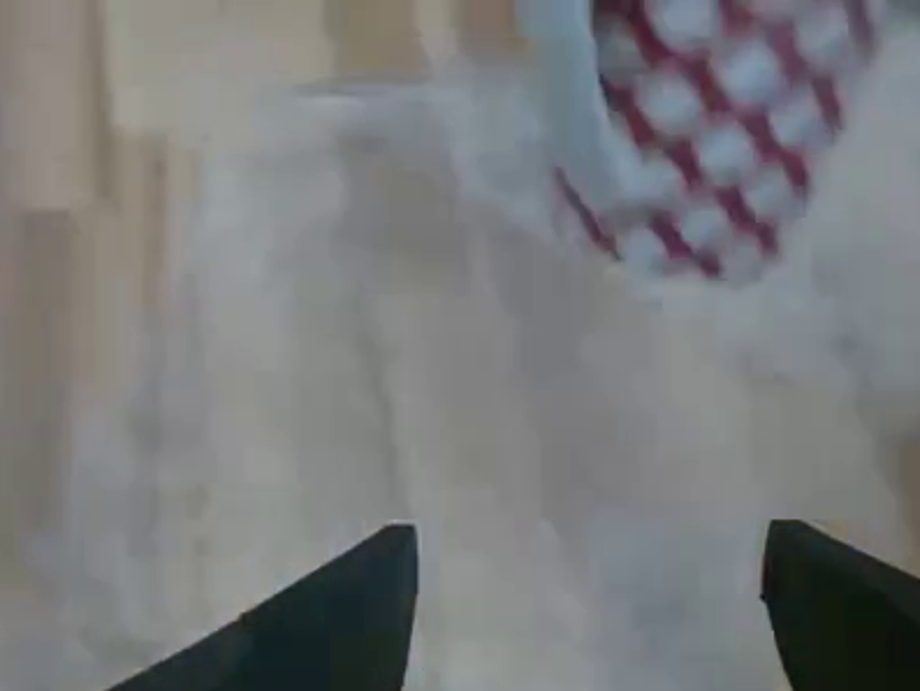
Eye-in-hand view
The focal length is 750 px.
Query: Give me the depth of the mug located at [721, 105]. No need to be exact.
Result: Roughly 18 centimetres
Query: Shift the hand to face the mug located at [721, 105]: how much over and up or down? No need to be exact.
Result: 4 centimetres to the right, then 6 centimetres up
